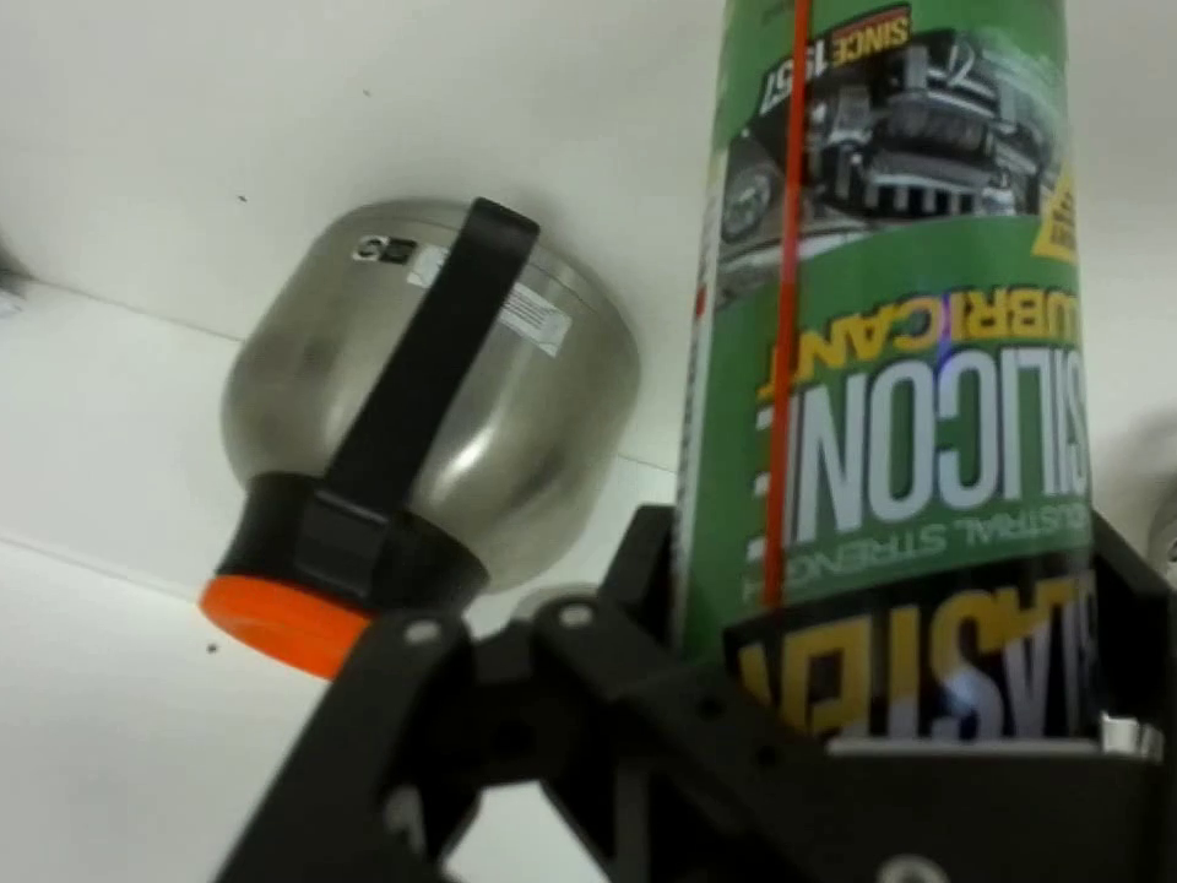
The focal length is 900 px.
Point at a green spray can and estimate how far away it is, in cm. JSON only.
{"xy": [925, 642], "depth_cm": 10.9}
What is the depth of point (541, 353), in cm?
36.5
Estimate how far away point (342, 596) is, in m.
0.319
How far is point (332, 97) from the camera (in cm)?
36.3
